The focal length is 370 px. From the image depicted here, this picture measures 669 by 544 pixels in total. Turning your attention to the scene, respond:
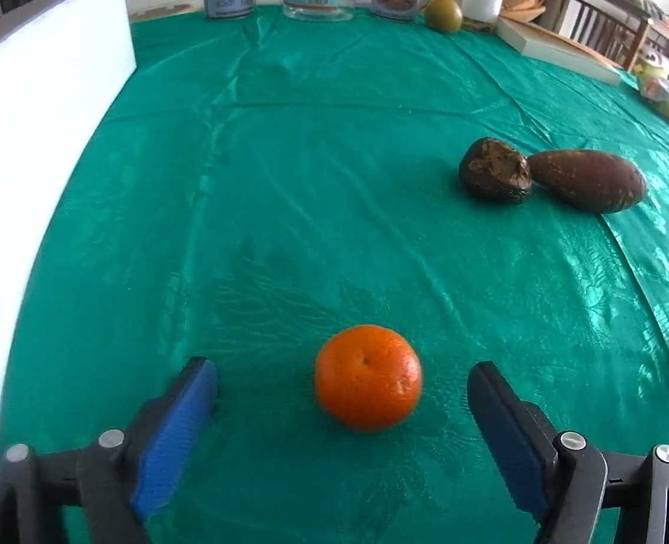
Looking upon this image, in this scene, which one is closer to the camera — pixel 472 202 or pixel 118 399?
pixel 118 399

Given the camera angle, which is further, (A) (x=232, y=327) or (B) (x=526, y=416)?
(A) (x=232, y=327)

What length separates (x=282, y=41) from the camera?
0.997 ft

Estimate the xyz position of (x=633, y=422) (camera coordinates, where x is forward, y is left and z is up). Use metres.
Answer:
(0.113, -0.134, -0.069)

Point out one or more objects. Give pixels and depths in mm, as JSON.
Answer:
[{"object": "dark shrivelled fruit", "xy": [496, 169], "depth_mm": 168}, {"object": "orange", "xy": [369, 378], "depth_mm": 100}, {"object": "green-clothed bench", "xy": [345, 169], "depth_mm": 188}, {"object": "brown oval fruit", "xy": [588, 178], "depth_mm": 170}]

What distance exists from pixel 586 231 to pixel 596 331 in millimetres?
72

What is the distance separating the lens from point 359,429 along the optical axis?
0.10 metres

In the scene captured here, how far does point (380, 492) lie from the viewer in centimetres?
10.1

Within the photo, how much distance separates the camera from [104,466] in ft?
0.19

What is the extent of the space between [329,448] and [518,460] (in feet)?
0.20

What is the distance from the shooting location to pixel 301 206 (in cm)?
17.0

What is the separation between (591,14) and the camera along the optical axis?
1349mm

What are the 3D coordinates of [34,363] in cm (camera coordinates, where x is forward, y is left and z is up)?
(11.0, 12.4, -3.9)

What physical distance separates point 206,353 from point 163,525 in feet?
0.21

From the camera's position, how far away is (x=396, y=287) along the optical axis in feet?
0.48

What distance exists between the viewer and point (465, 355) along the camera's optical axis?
13.1 cm

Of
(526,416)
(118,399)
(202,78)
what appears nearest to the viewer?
(526,416)

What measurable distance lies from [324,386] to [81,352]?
0.10 m
